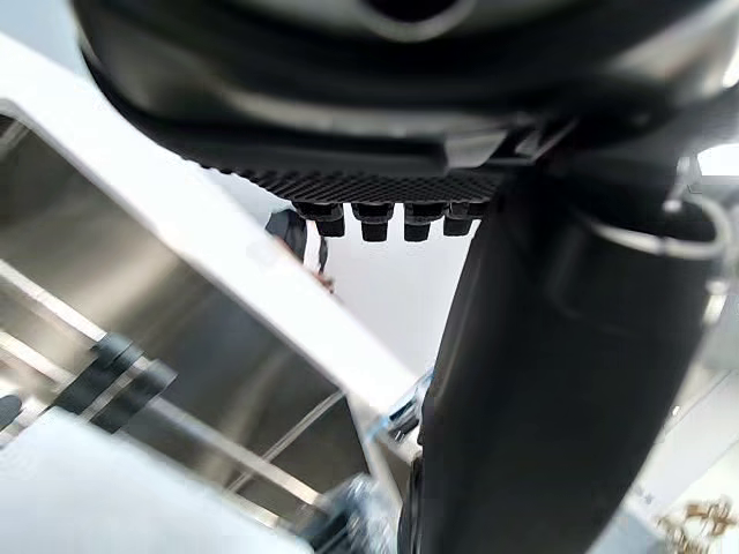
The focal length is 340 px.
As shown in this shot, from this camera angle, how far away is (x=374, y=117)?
44 mm

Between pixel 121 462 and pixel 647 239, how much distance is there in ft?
0.57

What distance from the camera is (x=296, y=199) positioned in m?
0.08

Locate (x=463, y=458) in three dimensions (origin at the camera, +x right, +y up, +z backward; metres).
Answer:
(0.014, -0.029, -0.061)

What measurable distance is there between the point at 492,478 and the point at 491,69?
60mm

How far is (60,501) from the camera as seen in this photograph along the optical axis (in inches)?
4.07

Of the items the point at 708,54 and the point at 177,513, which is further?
the point at 177,513

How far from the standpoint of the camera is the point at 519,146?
4.7 cm

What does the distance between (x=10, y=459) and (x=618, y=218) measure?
171 millimetres

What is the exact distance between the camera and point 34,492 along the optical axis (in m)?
0.10

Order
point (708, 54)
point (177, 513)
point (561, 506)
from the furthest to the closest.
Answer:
1. point (177, 513)
2. point (561, 506)
3. point (708, 54)

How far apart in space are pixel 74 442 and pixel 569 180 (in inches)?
6.86

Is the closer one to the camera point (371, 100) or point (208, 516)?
point (371, 100)

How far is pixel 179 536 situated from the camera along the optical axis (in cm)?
12.3

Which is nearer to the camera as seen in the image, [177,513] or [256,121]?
[256,121]

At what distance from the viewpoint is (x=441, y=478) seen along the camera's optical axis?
0.07 meters

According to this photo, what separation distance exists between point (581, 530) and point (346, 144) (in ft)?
0.24

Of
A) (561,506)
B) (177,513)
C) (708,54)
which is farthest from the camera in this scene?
(177,513)

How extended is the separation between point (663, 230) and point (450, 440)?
0.05m

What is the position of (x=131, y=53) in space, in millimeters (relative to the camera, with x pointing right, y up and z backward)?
(-31, 29, -42)

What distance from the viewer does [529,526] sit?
61 mm

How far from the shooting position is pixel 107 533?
0.343 ft

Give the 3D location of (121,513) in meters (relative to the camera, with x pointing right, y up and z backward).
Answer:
(-0.088, -0.073, -0.114)
